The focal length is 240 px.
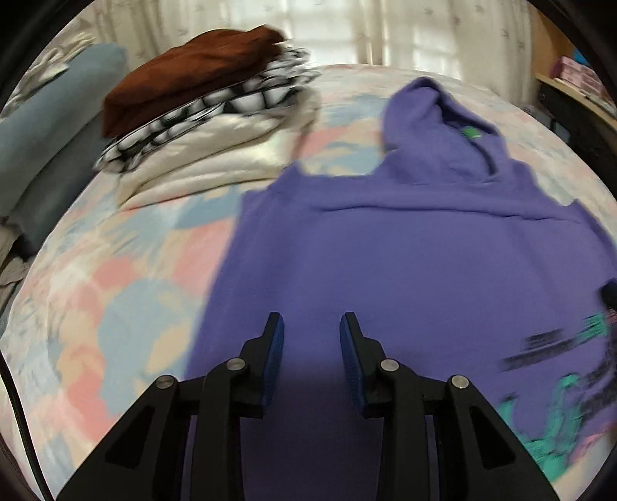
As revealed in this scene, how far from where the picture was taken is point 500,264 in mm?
124

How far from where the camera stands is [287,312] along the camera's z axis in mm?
127

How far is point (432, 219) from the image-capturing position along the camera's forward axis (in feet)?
0.511

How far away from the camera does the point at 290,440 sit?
0.088 meters

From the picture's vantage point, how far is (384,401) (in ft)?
0.208

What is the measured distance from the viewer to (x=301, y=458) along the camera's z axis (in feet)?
0.269

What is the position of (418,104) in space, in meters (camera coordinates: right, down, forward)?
(0.176, -0.248, 0.288)

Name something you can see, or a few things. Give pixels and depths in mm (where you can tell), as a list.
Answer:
- bedspread (116, 293): 166 mm
- purple hoodie (405, 262): 137 mm
- blue-grey pillow (42, 154)

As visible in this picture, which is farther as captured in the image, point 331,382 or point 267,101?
point 267,101

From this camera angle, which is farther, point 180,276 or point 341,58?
point 341,58

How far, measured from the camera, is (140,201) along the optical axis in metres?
0.261

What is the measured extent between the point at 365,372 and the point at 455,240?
0.118 meters

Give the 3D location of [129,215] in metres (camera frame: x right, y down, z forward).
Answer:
(-0.245, -0.062, 0.253)

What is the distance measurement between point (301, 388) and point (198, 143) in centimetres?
26.0

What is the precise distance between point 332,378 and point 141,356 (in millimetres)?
133

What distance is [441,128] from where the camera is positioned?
27.5 cm

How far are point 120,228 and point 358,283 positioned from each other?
11.64 inches

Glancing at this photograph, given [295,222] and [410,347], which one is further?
[295,222]
